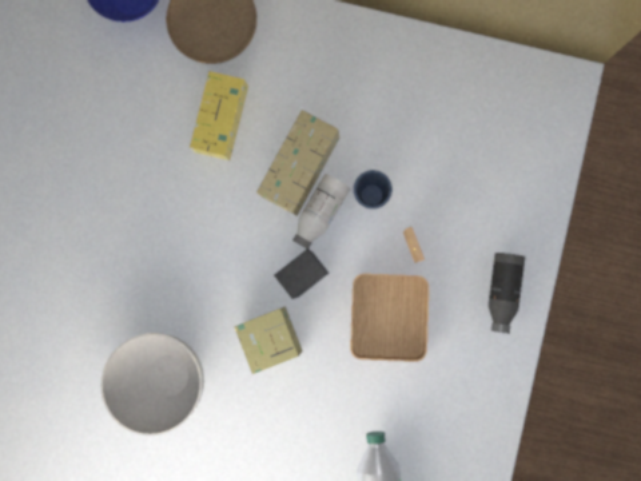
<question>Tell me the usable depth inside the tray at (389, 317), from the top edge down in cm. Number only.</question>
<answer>3</answer>
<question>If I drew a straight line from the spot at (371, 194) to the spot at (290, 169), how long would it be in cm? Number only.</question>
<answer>14</answer>
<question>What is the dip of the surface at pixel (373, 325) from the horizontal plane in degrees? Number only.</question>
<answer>0</answer>
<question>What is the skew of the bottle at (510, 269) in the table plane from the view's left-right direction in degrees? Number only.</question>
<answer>82</answer>
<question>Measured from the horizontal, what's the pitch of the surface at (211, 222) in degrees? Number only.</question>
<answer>0</answer>
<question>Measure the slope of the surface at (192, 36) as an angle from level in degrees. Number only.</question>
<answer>0</answer>
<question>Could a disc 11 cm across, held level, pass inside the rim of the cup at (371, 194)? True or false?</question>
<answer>False.</answer>
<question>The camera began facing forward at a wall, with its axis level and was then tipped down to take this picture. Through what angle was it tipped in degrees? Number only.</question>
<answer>85</answer>
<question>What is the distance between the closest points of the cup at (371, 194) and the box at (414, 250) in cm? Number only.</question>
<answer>5</answer>
